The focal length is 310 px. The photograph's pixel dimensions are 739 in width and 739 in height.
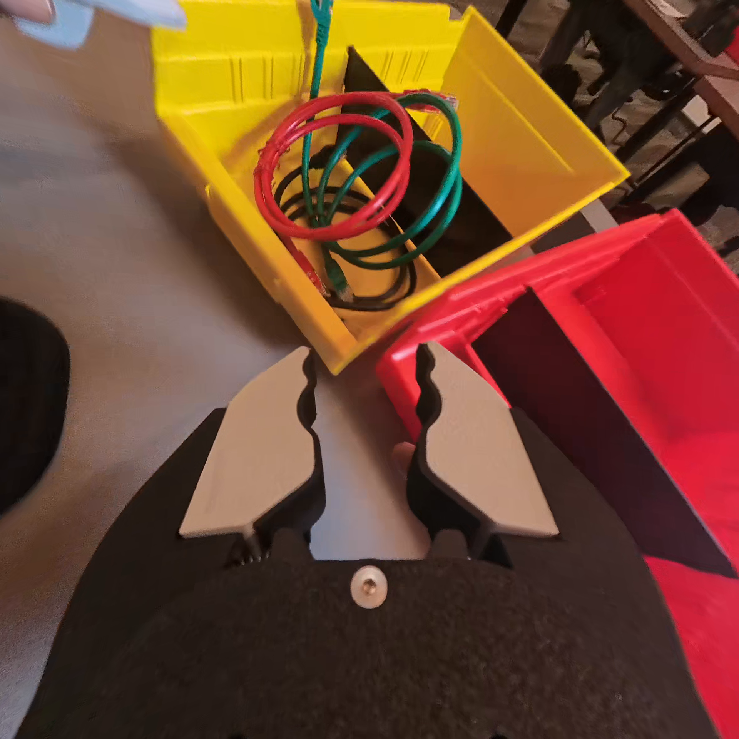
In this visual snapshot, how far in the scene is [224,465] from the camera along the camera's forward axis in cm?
7.4

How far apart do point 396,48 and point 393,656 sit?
15.32 inches

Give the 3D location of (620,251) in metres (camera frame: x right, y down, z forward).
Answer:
(0.228, -0.107, 0.282)

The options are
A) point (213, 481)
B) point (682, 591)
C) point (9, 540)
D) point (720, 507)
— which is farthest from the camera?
point (720, 507)

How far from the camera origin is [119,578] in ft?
0.18

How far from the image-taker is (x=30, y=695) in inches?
5.15

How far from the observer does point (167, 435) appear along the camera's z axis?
180 mm

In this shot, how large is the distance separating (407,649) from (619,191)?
293.6 centimetres

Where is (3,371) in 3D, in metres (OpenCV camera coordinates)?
(-0.178, 0.001, 0.151)

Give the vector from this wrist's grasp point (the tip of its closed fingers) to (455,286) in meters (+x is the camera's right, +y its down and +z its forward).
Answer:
(0.044, -0.034, 0.012)

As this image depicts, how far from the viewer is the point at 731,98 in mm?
999

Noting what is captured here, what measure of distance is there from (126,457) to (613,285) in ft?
1.42

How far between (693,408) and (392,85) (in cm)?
42.1

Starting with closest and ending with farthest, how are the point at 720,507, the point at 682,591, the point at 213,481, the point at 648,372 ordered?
the point at 213,481 → the point at 682,591 → the point at 720,507 → the point at 648,372

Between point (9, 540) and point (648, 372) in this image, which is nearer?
point (9, 540)

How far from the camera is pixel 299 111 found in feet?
0.71

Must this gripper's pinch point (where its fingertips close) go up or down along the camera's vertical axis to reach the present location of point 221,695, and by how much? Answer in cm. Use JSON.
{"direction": "down", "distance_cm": 5.0}

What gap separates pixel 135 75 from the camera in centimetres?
26.4

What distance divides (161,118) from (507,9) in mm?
2475

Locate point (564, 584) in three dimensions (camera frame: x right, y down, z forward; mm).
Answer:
(34, 37, 53)

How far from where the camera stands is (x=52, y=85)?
235mm

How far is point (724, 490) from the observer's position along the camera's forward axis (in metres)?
0.23

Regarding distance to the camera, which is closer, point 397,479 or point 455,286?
point 455,286

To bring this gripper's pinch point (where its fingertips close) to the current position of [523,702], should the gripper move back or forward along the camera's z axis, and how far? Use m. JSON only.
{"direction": "back", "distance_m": 0.105}

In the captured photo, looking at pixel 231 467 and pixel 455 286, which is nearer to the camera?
pixel 231 467

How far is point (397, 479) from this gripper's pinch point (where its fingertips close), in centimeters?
11.0

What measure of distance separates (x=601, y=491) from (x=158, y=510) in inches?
10.08
